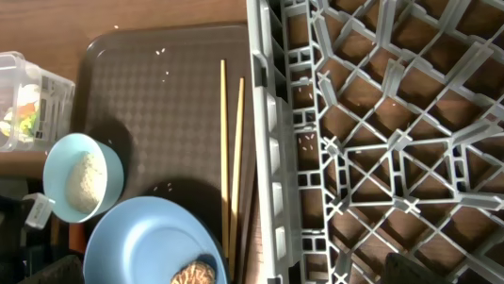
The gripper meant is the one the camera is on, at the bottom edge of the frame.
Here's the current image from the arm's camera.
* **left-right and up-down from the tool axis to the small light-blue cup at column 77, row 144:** left by 22.0 centimeters, then down by 7.5 centimeters
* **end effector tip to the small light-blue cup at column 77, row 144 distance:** 39.9 centimeters
